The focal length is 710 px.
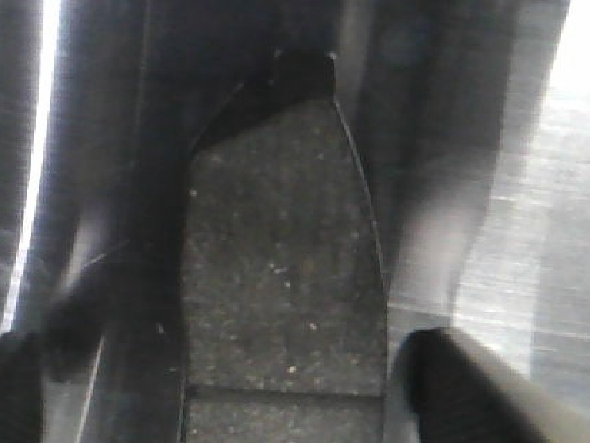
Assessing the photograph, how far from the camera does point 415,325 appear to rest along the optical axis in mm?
139

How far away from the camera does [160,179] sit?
0.423 ft

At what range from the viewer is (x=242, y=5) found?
12.3cm

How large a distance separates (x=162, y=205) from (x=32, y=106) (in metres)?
0.030

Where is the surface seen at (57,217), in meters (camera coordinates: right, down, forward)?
(-0.045, -0.001, 0.130)

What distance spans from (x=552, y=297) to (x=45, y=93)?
103 millimetres

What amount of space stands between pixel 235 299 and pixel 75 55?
0.172 ft

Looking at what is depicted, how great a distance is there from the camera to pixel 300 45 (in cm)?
12.5

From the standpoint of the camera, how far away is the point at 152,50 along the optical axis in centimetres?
12.4

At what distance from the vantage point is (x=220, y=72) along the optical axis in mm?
125

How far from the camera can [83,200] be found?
0.129 meters

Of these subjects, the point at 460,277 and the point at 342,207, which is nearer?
the point at 342,207

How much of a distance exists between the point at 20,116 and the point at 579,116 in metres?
0.101

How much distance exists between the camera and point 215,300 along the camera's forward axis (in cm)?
11.7

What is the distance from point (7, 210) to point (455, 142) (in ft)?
0.276

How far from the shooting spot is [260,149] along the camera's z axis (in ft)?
0.372

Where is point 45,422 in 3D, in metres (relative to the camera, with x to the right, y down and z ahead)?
(-0.049, 0.040, 0.137)

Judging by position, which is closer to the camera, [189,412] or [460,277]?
[189,412]

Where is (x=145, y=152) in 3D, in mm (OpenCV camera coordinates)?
(-28, -13, 128)

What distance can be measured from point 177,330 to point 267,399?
0.083ft
